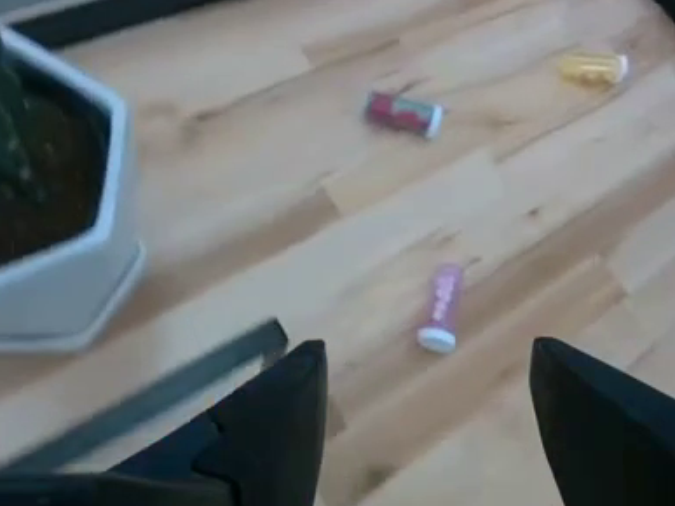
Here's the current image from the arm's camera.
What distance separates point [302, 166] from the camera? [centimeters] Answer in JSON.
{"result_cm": 45.2}

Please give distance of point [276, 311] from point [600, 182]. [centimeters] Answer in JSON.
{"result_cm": 31.9}

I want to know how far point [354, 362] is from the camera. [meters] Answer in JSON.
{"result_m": 0.398}

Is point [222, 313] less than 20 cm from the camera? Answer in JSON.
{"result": false}

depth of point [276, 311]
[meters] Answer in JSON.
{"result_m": 0.402}

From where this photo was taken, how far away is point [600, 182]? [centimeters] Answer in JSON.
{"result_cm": 50.3}

